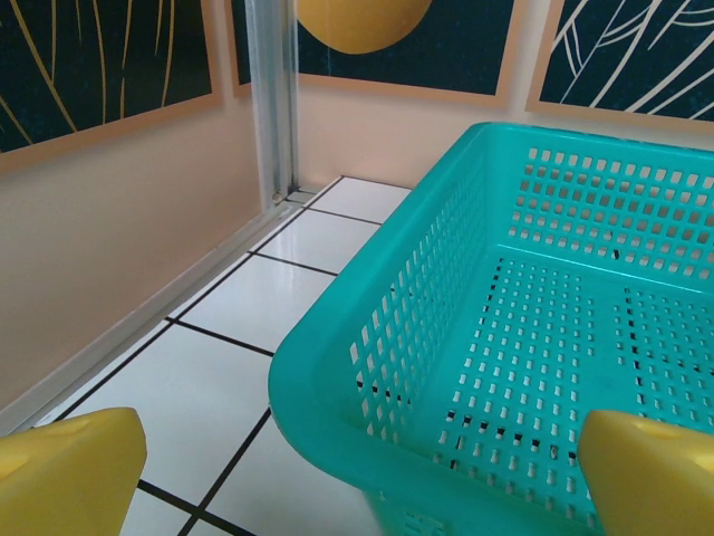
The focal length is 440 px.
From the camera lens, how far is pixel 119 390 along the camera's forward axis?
0.251 metres

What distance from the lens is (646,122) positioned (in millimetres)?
399

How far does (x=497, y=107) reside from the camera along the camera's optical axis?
1.440 feet

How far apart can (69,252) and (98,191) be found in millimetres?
50

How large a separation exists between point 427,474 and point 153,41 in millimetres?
376

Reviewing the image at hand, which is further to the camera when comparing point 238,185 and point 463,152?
point 238,185

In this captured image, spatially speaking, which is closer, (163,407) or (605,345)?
(163,407)

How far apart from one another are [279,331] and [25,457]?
0.751 ft

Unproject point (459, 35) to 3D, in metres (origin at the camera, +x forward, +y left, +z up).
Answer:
(0.419, -0.100, 0.225)

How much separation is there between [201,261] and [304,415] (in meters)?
0.331

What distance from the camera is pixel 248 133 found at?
490 millimetres

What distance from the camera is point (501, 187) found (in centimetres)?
37.9

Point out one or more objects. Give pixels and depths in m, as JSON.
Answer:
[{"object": "teal perforated plastic basket", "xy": [402, 324], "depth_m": 0.207}]

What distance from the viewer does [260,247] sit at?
0.391 metres

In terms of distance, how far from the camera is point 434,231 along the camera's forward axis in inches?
9.68

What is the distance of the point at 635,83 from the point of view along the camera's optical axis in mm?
388

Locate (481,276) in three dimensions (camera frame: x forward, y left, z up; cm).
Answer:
(35.5, -10.2, -0.5)
